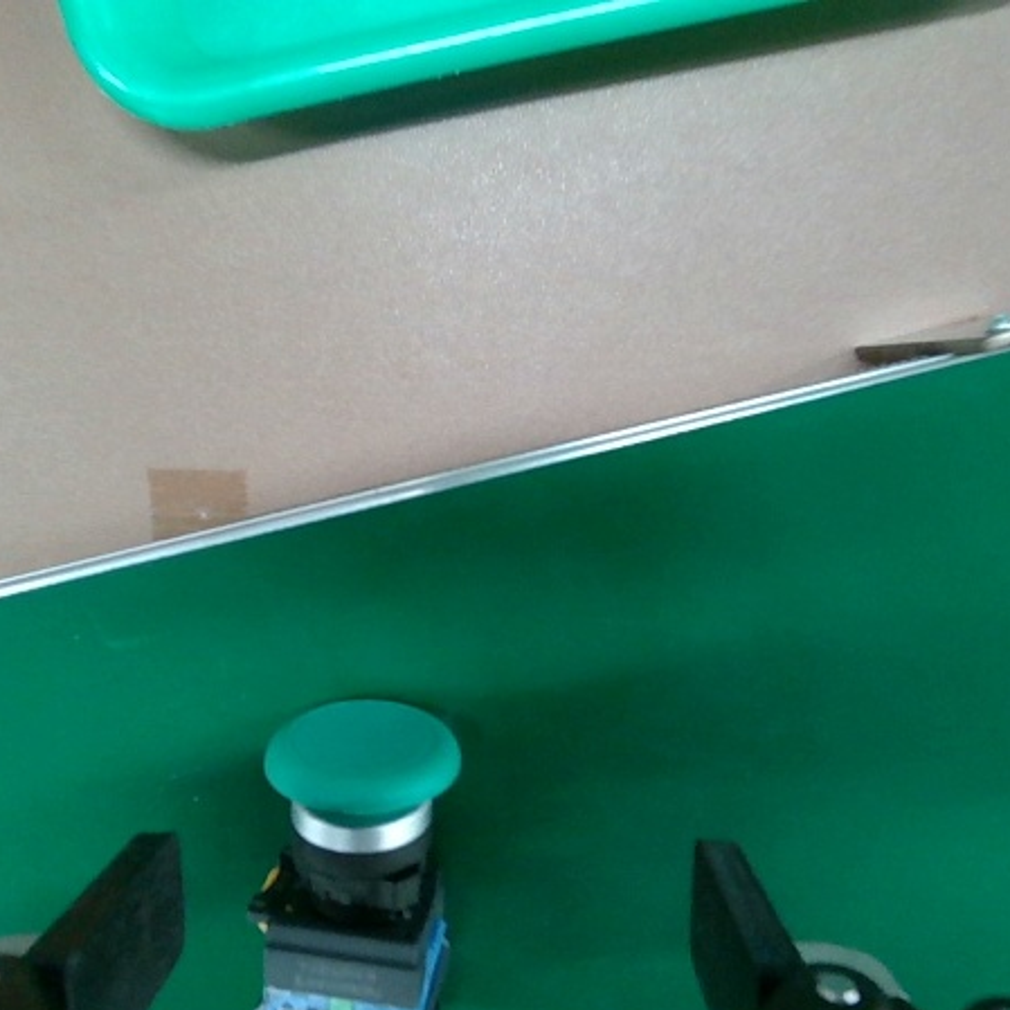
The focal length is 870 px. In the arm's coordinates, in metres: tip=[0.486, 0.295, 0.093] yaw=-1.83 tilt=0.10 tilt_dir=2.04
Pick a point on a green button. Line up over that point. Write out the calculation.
Green button: at (358, 763)
Spot straight below the gripper: (462, 792)
Gap right in the image: about -0.019 m
Gap up in the image: about 0.015 m
Image right, in the arm's axes = (cos(yaw), sin(yaw)) = (cos(-1.83), sin(-1.83)) = (-0.256, -0.967)
Image up, in the arm's axes = (-sin(yaw), cos(yaw)) = (0.967, -0.256)
Move = gap right * image right + gap up * image up = -0.019 * (-0.256, -0.967) + 0.015 * (0.967, -0.256) = (0.019, 0.015) m
New position = tip + move = (0.486, 0.295) + (0.019, 0.015) = (0.505, 0.310) m
Distance to move = sqrt(0.019^2 + 0.015^2) = 0.024 m
Lined up before the move (within 0.02 m)? 0.024 >= 0.02, so no
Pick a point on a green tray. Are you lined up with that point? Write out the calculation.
Green tray: at (185, 61)
Spot straight below the gripper: (462, 792)
Gap right in the image: about -0.075 m
Gap up in the image: about 0.169 m
Image right, in the arm's axes = (cos(yaw), sin(yaw)) = (cos(-1.83), sin(-1.83)) = (-0.256, -0.967)
Image up, in the arm's axes = (-sin(yaw), cos(yaw)) = (0.967, -0.256)
Move = gap right * image right + gap up * image up = -0.075 * (-0.256, -0.967) + 0.169 * (0.967, -0.256) = (0.183, 0.029) m
New position = tip + move = (0.486, 0.295) + (0.183, 0.029) = (0.669, 0.324) m
Distance to move = sqrt(0.183^2 + 0.029^2) = 0.185 m
Lined up (within 0.02 m)? 0.185 >= 0.02, so no
